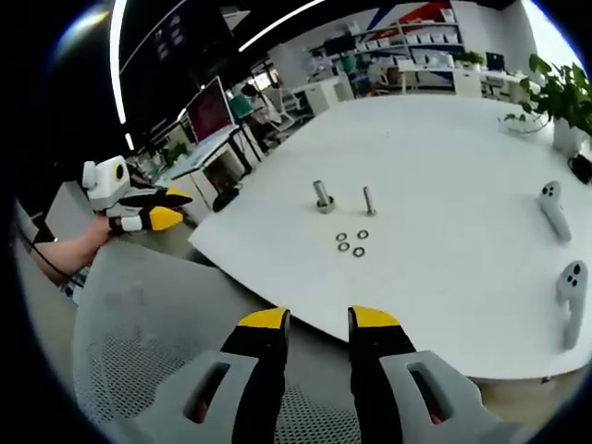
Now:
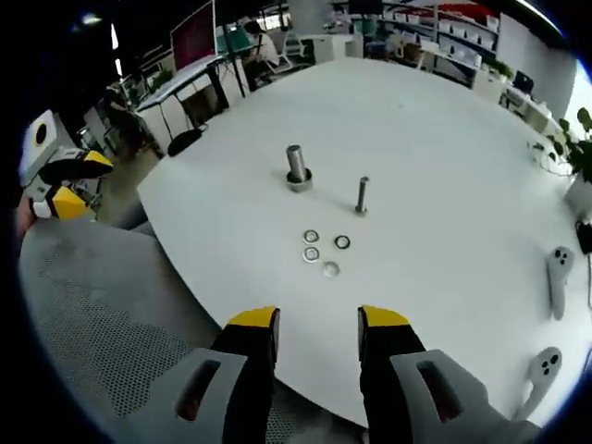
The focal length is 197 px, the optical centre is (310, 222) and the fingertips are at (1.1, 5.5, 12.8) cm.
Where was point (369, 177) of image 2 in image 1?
[370, 185]
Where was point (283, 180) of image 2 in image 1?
[314, 208]
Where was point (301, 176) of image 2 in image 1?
[326, 201]
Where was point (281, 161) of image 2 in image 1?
[310, 195]
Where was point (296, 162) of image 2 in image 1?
[321, 192]
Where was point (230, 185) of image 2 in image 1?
[275, 220]
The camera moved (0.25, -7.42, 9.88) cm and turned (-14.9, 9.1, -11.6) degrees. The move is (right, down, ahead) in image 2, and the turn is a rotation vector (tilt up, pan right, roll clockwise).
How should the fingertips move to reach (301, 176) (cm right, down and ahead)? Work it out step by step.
In image 1: (326, 201)
Lens distortion: too large to triangulate
Depth by eye ≈ 25.7 cm
Right of the camera ≈ -1.3 cm
Down from the camera ≈ -6.1 cm
Offset = (right, down, depth) − fingertips = (-1.3, -6.1, 25.7) − (1.1, 5.5, 12.8) = (-2.4, -11.6, 12.9) cm
Between the fingers? no
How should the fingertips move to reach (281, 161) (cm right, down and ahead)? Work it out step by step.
In image 1: (310, 195)
Lens distortion: too large to triangulate
Depth by eye ≈ 31.5 cm
Right of the camera ≈ -4.9 cm
Down from the camera ≈ -10.2 cm
Offset = (right, down, depth) − fingertips = (-4.9, -10.2, 31.5) − (1.1, 5.5, 12.8) = (-6.0, -15.7, 18.7) cm
Between the fingers? no
